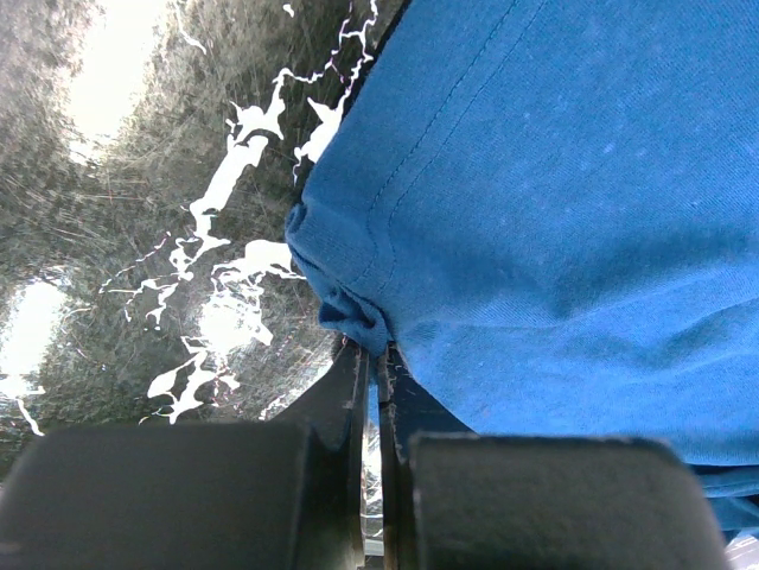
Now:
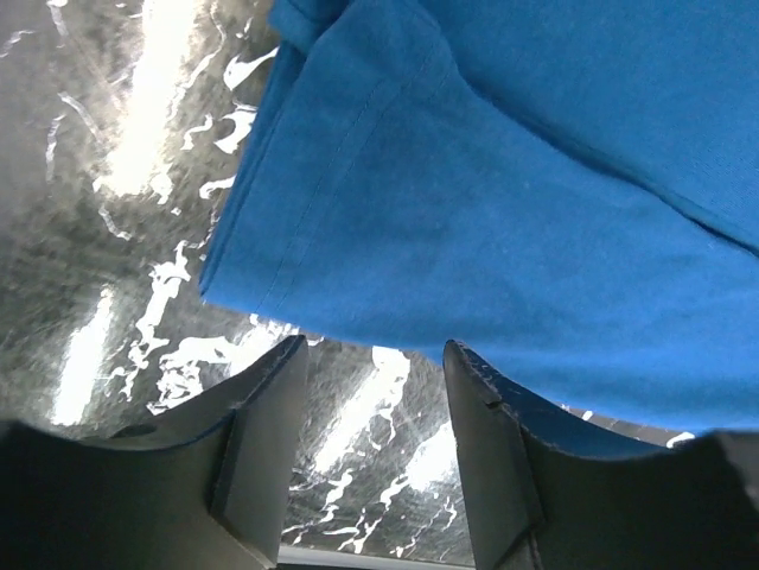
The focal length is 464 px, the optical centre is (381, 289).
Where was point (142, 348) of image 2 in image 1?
[195, 246]
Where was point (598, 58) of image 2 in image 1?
out of view
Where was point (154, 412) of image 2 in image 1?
[189, 350]
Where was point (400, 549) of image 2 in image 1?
hidden
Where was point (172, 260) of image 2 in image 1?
[264, 102]
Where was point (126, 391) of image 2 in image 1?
[155, 315]
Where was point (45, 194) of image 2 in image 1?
out of view
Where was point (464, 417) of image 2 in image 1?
on the gripper
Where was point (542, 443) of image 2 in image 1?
on the gripper
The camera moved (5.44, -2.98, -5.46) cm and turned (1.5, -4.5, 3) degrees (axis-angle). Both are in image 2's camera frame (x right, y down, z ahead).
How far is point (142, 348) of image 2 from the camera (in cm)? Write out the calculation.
Same point in image 1: (195, 246)
Lens distortion: small
Without the rotation = (195, 246) rotated by (-1.5, 4.5, -3) degrees = (235, 268)
Parallax in x = 235 - 142 = 93 px
Pixels from centre = 235 - 381 = -146 px
Depth = (focal length * move right - pixels from centre * move ahead) / parallax = (464 * 5.44 - (-146) * (-5.46)) / 93 = (2524.16 - 797.16) / 93 = 1727 / 93 = 18.6 cm
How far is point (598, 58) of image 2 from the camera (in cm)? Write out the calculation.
Same point in image 1: out of view, so can't triangulate
Depth ≈ 14.1 cm
